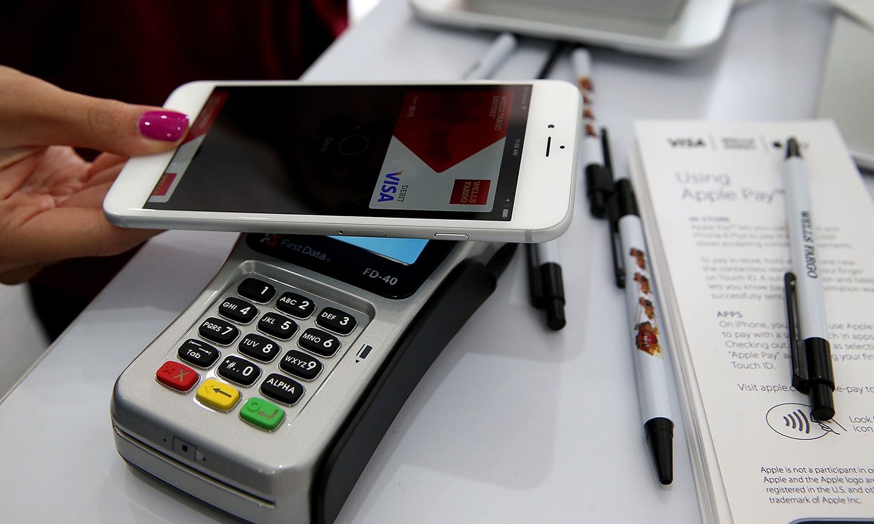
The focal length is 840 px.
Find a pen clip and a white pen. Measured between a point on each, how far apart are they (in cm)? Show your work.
Pen clip: pixel (795, 336), depth ≈ 25.1 cm
White pen: pixel (644, 333), depth ≈ 26.1 cm
Difference in the image plane ≈ 4.2 cm
Depth difference = 26.1 - 25.1 = 1.0 cm
Total distance = sqrt(difference in the image plane^2 + depth difference^2) = sqrt(4.2^2 + 1.0^2) = 4.3 cm
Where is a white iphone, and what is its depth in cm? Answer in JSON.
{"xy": [362, 161], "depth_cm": 26.6}
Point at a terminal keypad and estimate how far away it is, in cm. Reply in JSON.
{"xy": [261, 351], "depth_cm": 23.2}
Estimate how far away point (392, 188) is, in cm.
25.5
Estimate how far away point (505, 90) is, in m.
0.282
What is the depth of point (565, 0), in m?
0.373
